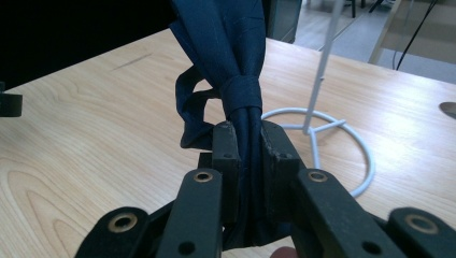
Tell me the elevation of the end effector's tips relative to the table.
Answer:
4.2 inches.
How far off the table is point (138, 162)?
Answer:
0.0 inches.
